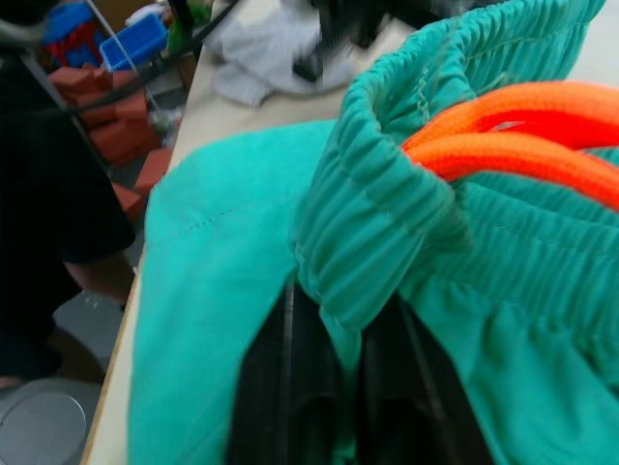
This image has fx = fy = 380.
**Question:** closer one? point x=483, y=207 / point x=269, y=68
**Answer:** point x=483, y=207

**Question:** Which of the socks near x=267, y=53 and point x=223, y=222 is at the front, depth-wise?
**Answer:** point x=223, y=222

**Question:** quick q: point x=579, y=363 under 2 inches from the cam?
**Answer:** No.

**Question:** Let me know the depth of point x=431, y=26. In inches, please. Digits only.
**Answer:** 3.5

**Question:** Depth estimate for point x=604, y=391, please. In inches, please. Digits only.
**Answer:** 3.5

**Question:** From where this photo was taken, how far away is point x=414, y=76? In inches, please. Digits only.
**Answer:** 3.3

